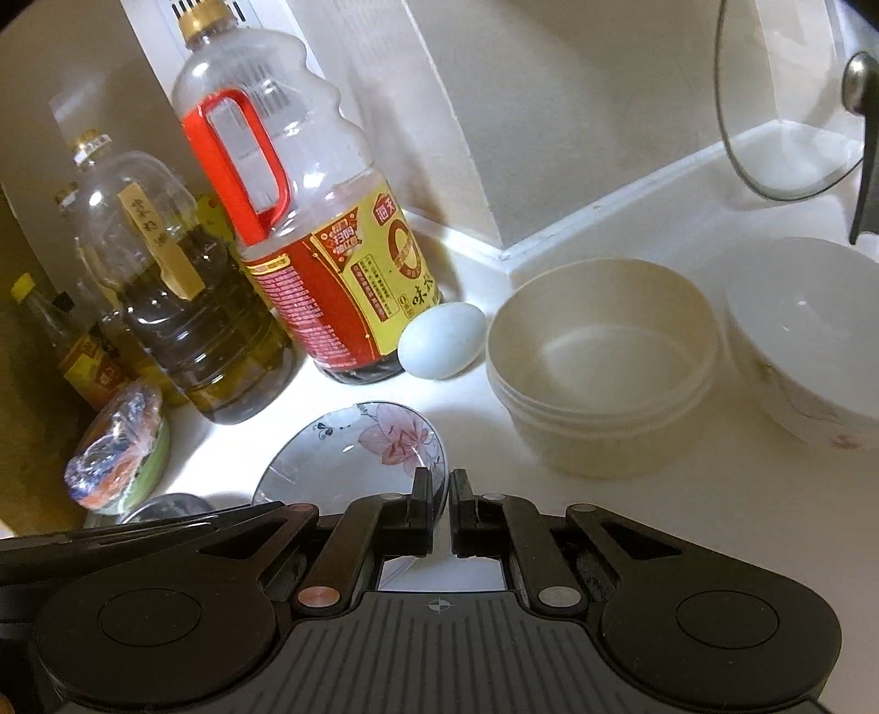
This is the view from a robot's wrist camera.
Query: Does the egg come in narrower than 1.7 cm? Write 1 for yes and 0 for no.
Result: 0
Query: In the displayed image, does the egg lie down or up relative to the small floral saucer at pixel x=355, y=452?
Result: up
